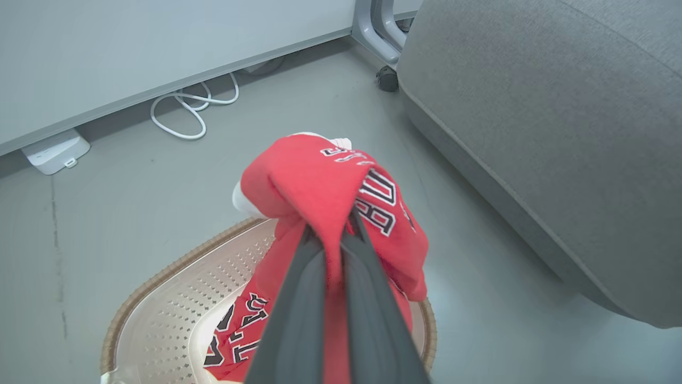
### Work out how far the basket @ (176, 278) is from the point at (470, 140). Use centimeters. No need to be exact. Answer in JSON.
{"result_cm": 44}

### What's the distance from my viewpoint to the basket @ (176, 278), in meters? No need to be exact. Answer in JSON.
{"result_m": 0.28}

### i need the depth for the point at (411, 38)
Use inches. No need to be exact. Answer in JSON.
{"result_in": 18}

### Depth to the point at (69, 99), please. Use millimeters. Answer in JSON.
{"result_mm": 422}

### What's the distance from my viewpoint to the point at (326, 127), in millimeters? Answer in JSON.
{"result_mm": 589}

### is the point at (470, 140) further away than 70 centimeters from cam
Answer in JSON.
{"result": false}

